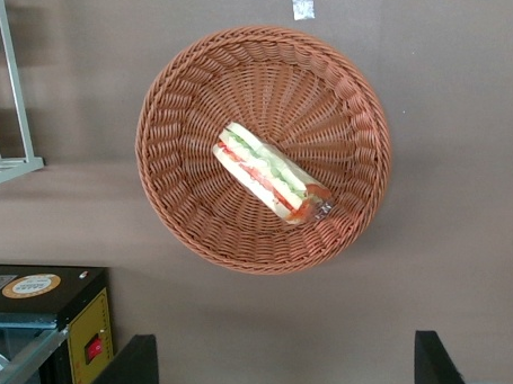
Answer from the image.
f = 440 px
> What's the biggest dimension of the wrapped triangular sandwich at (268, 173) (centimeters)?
About 17 centimeters.
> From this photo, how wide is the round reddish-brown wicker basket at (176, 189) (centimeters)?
My estimate is 29 centimeters.
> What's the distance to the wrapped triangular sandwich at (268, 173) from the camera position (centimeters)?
I'd estimate 48 centimeters.
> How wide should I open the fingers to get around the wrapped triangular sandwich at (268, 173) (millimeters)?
It's about 53 millimeters across.
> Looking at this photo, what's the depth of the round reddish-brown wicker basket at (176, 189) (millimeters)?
Roughly 548 millimeters.
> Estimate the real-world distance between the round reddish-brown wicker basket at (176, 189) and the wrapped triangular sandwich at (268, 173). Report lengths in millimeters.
~145 millimeters
